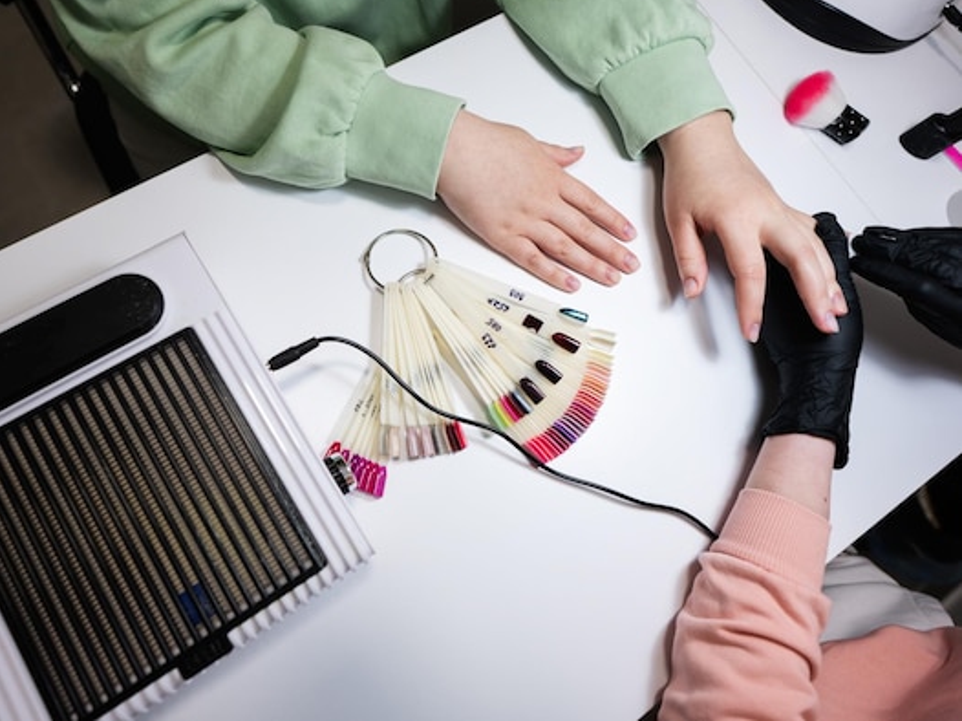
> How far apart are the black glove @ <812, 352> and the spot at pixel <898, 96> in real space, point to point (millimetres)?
278 mm
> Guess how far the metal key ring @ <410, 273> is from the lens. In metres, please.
0.827 m
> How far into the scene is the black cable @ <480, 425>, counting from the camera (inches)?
30.7 in
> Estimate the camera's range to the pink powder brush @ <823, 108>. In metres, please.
0.892 m
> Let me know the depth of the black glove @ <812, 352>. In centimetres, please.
80.1 cm
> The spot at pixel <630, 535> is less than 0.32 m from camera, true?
nope
